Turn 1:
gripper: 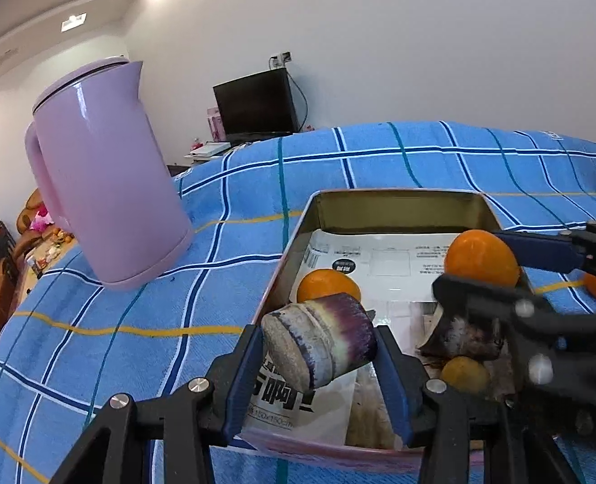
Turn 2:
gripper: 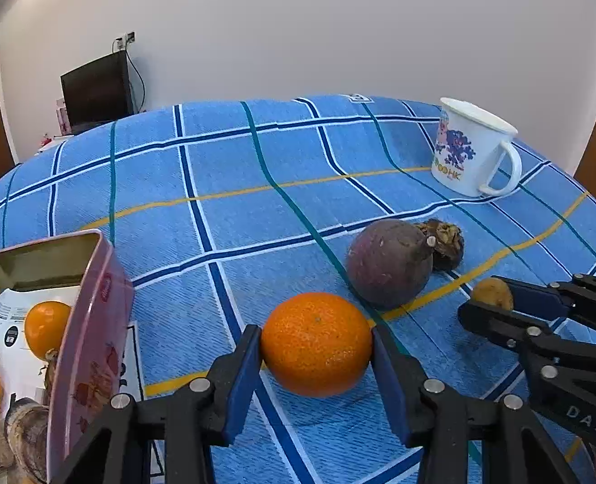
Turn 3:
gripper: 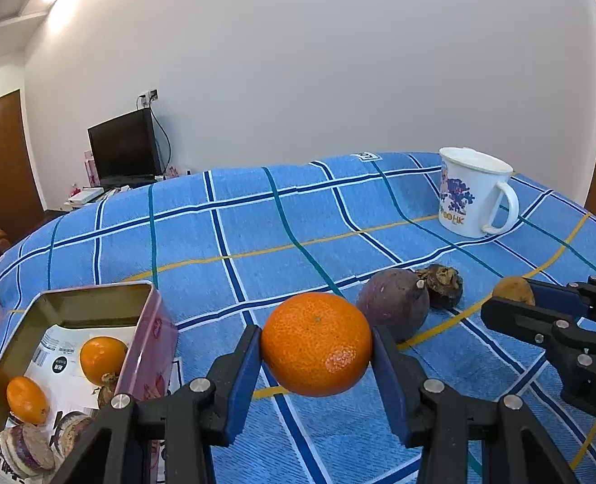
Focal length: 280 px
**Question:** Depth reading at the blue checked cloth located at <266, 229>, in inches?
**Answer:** 12.5

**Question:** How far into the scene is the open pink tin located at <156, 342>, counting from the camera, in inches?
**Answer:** 6.2

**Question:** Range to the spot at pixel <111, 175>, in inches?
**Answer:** 67.5

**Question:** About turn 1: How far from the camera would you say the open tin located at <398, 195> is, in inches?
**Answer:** 8.7

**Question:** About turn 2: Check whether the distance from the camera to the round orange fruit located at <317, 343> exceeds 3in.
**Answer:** Yes.

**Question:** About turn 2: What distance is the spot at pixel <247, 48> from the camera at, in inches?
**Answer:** 41.8

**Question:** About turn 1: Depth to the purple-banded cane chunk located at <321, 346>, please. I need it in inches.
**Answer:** 3.7

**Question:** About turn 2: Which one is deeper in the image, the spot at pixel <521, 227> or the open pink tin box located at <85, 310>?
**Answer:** spot at pixel <521, 227>

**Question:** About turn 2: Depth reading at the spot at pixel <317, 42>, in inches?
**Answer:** 38.5

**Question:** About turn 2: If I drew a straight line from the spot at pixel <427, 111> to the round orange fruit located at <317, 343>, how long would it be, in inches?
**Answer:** 15.7

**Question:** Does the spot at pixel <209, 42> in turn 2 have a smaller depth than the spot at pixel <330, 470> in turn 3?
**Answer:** No.

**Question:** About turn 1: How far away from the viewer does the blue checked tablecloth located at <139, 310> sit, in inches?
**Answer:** 8.6

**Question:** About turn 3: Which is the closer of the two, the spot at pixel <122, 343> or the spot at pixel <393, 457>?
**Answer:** spot at pixel <393, 457>

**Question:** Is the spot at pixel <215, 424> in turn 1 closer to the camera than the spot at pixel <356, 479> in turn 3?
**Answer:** Yes.

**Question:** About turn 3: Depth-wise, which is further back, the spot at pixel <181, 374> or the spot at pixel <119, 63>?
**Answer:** spot at pixel <119, 63>

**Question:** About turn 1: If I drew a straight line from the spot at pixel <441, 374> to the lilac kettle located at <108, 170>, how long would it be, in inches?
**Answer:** 11.6

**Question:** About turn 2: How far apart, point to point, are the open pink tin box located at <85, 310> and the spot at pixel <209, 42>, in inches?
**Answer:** 57.2

